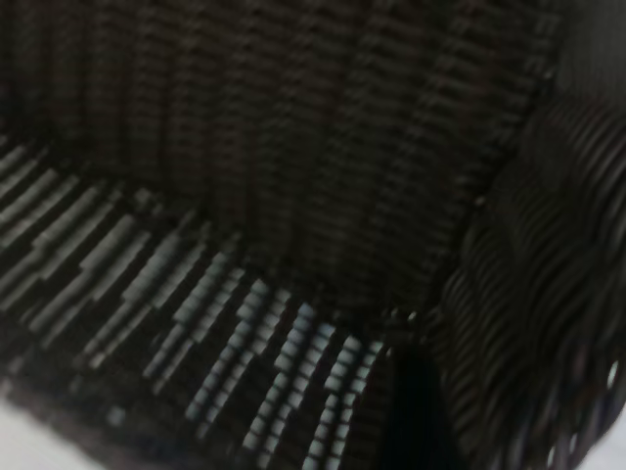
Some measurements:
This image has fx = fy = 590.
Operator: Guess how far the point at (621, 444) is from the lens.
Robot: Looks like 0.221 meters.
